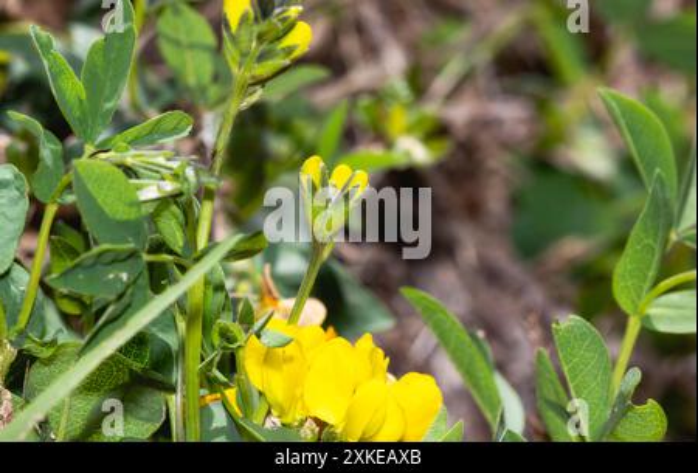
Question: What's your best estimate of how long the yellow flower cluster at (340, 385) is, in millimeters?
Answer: End to end, the yellow flower cluster at (340, 385) spans about 18 millimeters.

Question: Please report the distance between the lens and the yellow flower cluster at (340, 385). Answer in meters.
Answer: The camera sees the yellow flower cluster at (340, 385) at a depth of 0.15 meters.

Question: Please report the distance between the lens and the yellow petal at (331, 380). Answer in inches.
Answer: The yellow petal at (331, 380) lies at roughly 6 inches from the camera.

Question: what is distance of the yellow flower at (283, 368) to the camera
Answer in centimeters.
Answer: The yellow flower at (283, 368) lies at roughly 15 centimeters from the camera.

